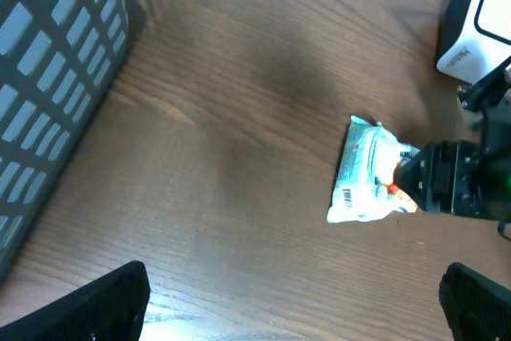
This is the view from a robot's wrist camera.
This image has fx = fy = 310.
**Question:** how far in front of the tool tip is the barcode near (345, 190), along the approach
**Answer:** The barcode near (345, 190) is 22.4 cm ahead.

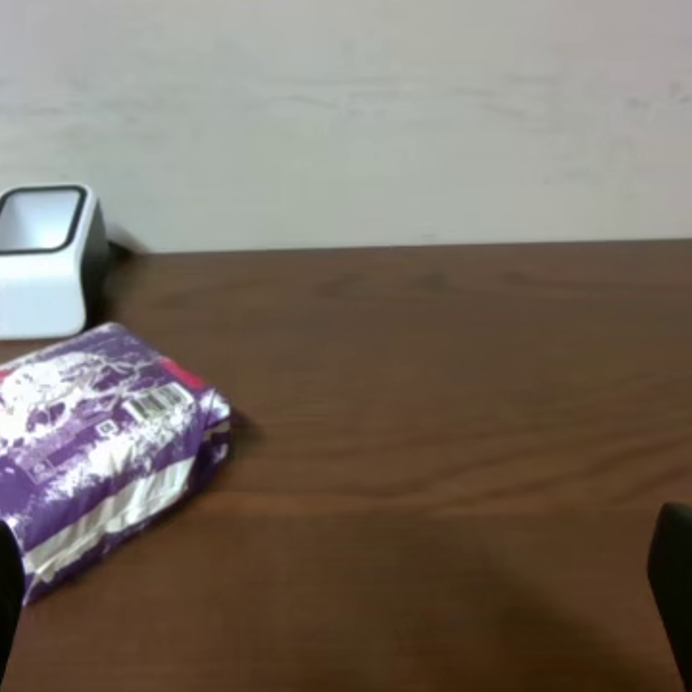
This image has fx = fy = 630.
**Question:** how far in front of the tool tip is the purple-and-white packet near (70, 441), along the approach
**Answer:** The purple-and-white packet near (70, 441) is 16.5 cm ahead.

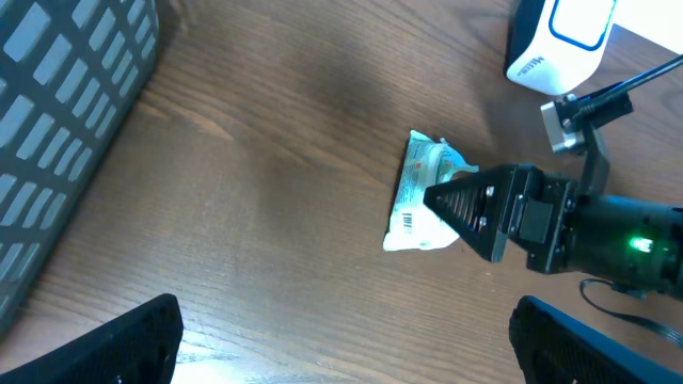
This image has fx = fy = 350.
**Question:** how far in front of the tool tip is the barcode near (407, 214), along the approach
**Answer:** The barcode near (407, 214) is 22.3 cm ahead.

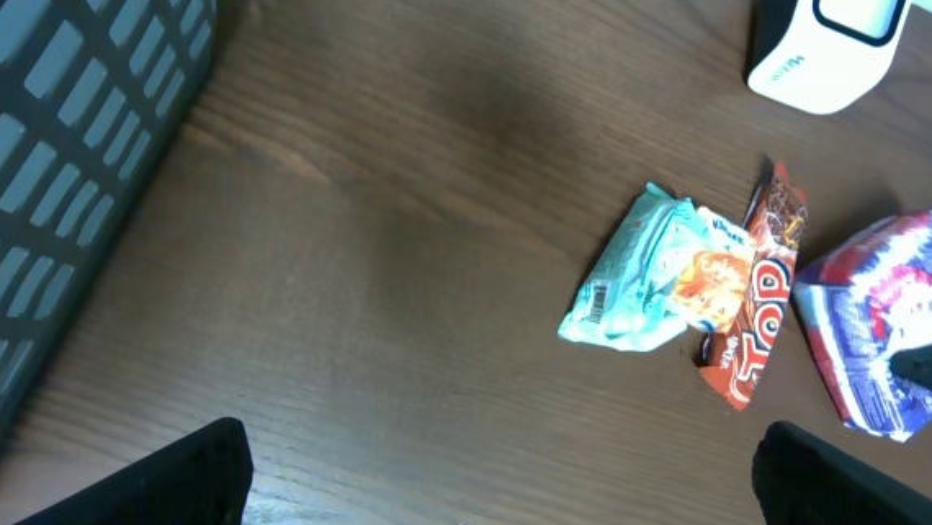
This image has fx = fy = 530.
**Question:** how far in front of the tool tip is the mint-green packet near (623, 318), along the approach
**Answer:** The mint-green packet near (623, 318) is 20.2 cm ahead.

